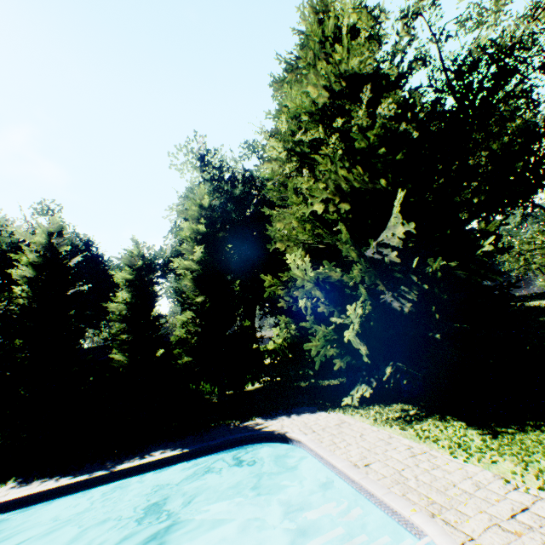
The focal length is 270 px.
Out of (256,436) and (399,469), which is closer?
(399,469)

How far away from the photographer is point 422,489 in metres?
6.14

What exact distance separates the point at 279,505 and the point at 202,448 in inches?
139

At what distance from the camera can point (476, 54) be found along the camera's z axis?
1138 centimetres

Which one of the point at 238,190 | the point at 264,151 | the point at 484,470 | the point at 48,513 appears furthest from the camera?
the point at 238,190

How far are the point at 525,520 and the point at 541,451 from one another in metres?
2.92

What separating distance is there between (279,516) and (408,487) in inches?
203

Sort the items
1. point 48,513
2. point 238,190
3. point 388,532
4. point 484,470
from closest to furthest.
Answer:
point 388,532 → point 484,470 → point 48,513 → point 238,190

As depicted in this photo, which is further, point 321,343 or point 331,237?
point 331,237

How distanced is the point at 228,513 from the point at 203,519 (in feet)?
3.03

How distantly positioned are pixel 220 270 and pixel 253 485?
1343 cm

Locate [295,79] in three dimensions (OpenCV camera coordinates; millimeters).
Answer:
(1609, -13249, 18719)

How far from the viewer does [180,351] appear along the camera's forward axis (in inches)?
800

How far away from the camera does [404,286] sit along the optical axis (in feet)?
35.1

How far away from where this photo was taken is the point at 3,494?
936 cm

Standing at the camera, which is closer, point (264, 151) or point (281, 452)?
point (281, 452)

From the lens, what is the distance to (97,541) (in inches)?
364

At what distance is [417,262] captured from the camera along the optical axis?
513 inches

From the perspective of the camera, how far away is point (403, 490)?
6.18m

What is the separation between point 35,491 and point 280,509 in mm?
8239

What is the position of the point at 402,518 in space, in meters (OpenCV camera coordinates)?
(2.66, 5.03, 5.58)

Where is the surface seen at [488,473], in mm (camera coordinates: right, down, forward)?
(5032, 4674, 6352)

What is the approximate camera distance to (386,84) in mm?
13211
